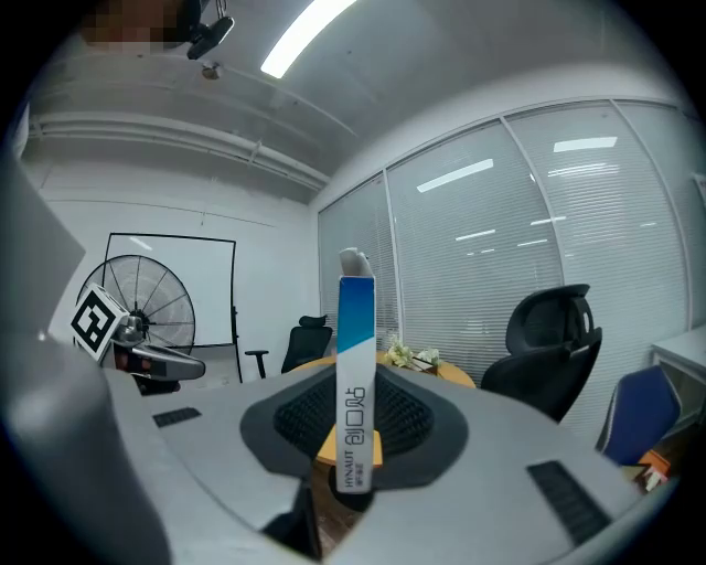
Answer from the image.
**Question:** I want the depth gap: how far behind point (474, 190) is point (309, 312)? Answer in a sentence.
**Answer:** The gap is 110.1 centimetres.

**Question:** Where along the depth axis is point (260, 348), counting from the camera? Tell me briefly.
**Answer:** 155.6 centimetres.

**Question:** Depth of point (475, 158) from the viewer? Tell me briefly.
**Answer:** Depth: 83.6 centimetres.

